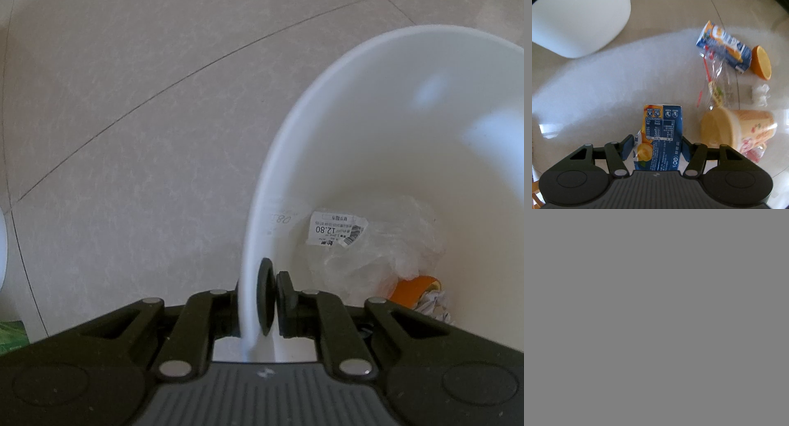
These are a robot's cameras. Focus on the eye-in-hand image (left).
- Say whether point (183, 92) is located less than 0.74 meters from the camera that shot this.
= yep
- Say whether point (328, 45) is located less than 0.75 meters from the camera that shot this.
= yep
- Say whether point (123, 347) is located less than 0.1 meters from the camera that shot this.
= yep
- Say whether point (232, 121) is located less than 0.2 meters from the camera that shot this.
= nope
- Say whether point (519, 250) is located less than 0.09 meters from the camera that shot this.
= nope
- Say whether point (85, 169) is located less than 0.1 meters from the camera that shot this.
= nope
